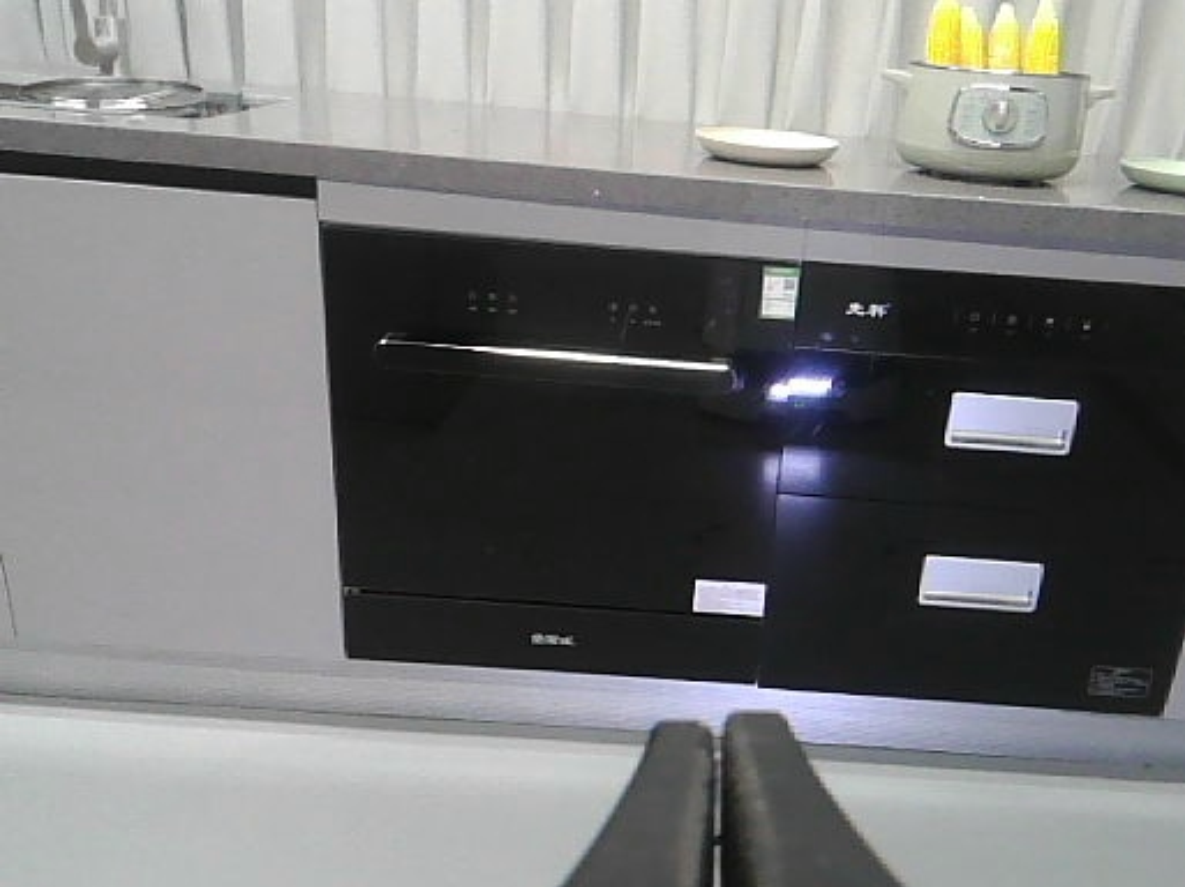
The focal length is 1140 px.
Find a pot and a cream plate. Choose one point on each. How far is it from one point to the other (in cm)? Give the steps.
Pot: at (987, 125), depth ≈ 149.3 cm
Cream plate: at (742, 148), depth ≈ 146.9 cm
Gap across the image ≈ 32.2 cm
Depth gap = 149.3 - 146.9 = 2.4 cm
Distance = √(gap across the image² + depth gap²) = √(32.2² + 2.4²) = 32.3 cm
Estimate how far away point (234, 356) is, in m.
1.45
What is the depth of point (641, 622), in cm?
161.2
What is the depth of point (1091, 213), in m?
1.36
